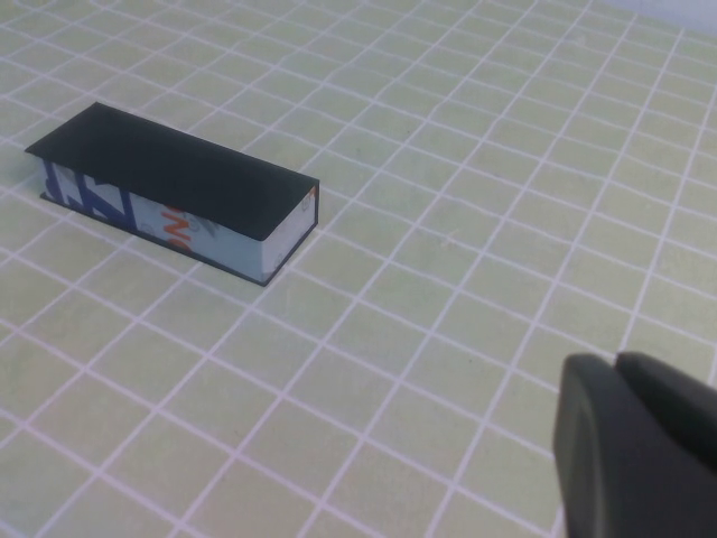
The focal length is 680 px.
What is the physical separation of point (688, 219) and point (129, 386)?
381 mm

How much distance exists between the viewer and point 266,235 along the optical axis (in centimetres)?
39.0

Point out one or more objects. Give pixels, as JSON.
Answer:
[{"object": "glasses case", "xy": [180, 183]}]

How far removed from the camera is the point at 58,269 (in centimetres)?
40.4

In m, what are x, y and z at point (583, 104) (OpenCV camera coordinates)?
(0.194, -0.153, 0.586)

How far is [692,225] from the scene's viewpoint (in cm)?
47.1

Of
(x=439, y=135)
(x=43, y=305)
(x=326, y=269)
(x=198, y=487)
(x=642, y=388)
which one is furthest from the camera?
(x=439, y=135)

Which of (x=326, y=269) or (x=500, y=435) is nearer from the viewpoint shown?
(x=500, y=435)

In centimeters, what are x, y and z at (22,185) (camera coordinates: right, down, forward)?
(-23.1, -6.8, 47.5)

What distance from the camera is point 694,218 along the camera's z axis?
477mm

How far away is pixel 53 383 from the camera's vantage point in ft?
1.142

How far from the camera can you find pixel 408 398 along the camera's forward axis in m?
0.358

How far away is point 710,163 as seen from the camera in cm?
52.7

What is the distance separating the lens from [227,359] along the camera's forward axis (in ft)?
1.206

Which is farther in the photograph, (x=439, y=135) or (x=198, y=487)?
(x=439, y=135)

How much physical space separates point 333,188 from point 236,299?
0.426 feet

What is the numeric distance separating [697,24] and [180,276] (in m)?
0.583

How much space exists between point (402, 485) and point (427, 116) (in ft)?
1.117
